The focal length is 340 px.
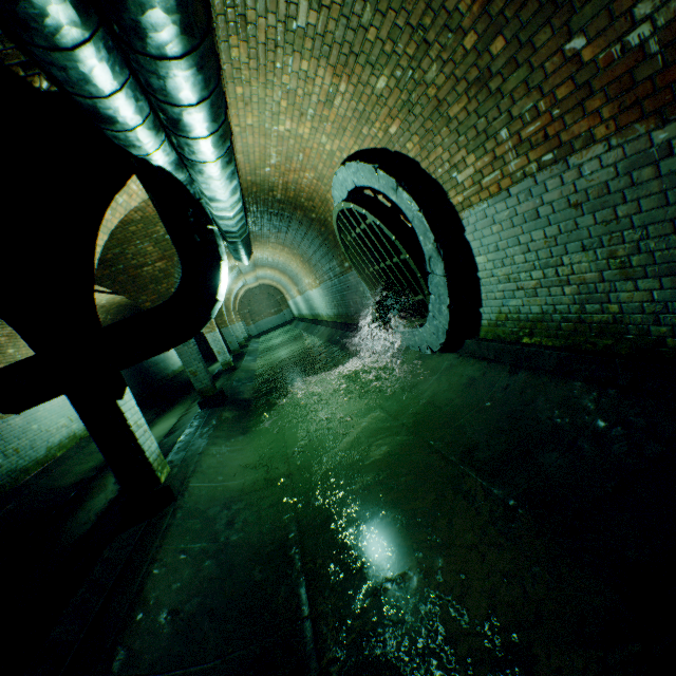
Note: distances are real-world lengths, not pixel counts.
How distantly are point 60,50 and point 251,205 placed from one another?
262 inches

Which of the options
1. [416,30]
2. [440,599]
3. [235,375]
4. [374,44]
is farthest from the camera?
[235,375]

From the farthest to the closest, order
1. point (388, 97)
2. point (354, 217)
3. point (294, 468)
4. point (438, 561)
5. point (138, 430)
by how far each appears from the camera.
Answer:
point (354, 217)
point (294, 468)
point (138, 430)
point (388, 97)
point (438, 561)

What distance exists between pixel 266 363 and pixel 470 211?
1216 centimetres

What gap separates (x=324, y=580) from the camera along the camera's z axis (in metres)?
2.77

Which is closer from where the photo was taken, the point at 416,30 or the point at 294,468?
the point at 416,30

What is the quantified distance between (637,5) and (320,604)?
4.27 m

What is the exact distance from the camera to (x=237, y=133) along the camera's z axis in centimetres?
516

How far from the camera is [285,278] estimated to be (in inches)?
872

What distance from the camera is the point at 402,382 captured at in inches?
228

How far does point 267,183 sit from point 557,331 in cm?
624

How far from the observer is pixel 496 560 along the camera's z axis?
235cm

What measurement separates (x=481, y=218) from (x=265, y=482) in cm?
415

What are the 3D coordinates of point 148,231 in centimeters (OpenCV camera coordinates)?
(-405, -227, 723)

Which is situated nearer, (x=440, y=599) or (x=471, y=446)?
(x=440, y=599)

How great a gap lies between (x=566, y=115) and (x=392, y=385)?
171 inches

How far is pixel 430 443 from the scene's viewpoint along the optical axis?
3.83m

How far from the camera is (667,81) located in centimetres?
187

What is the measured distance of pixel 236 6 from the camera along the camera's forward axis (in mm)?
3057

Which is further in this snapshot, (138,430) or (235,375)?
(235,375)

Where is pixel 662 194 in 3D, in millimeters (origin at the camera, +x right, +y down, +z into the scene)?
(2033, -896, 2115)

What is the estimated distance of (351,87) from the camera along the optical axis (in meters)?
3.84

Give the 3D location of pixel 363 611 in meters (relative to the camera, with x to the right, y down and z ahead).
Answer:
(0.18, 1.93, 2.38)
